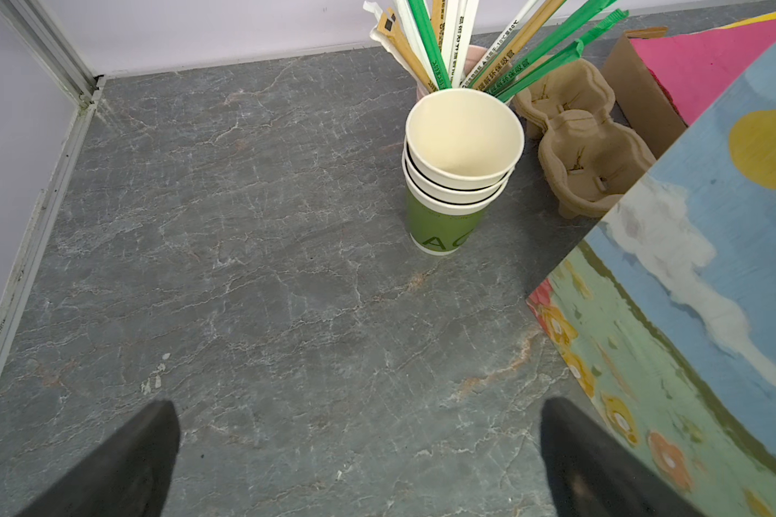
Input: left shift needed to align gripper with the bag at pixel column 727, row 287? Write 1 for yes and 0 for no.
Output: 0
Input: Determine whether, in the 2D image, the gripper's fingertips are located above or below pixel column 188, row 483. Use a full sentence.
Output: In the 2D image, the gripper's fingertips are above pixel column 188, row 483.
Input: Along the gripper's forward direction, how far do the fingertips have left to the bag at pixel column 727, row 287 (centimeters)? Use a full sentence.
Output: Along the tool axis, the bag at pixel column 727, row 287 sits beyond the tool tip by 7.8 cm.
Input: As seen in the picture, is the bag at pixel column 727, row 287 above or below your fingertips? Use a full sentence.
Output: In the picture, the bag at pixel column 727, row 287 is above the fingertips.
